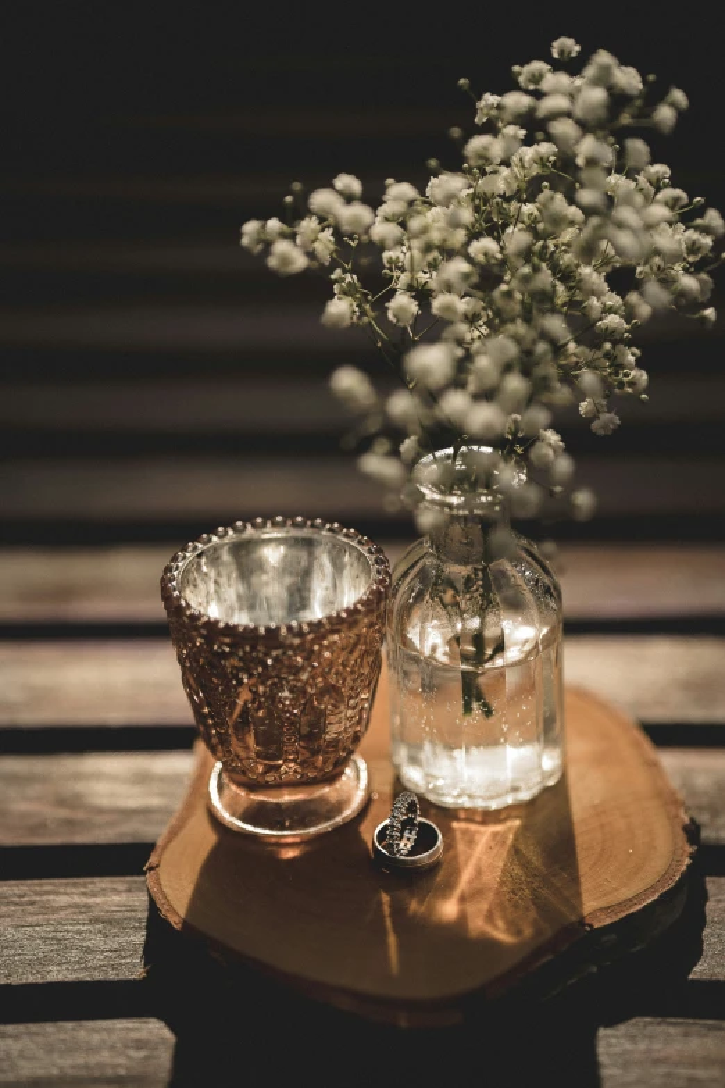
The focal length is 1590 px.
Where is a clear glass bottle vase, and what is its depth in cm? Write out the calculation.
Location: (474, 657)
Endpoints: (449, 452), (482, 808)
Size in the image = √((482 - 449)² + (808 - 452)²) = 358 px
Physical size ≈ 11.5 cm
Distance from the camera = focal length × physical size / size in the image = 1590 × 11.5 / 358 = 51.1 cm
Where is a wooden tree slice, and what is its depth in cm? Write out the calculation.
Location: (447, 909)
Endpoints: (172, 921), (689, 846)
Size in the image = √((689 - 172)² + (921 - 846)²) = 522 px
Physical size ≈ 15.8 cm
Distance from the camera = focal length × physical size / size in the image = 1590 × 15.8 / 522 = 48.1 cm
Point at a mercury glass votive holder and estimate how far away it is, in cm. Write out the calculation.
Location: (281, 667)
Endpoints: (272, 520), (289, 839)
Size in the image = √((289 - 272)² + (839 - 520)²) = 319 px
Physical size ≈ 10.0 cm
Distance from the camera = focal length × physical size / size in the image = 1590 × 10.0 / 319 = 49.8 cm
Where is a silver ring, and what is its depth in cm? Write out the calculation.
Location: (418, 852)
Endpoints: (372, 851), (442, 845)
Size in the image = √((442 - 372)² + (851 - 845)²) = 70 px
Physical size ≈ 2.2 cm
Distance from the camera = focal length × physical size / size in the image = 1590 × 2.2 / 70 = 50.0 cm
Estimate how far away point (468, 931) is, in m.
0.465
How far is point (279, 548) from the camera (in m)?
0.536
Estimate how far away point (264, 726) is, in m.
0.485
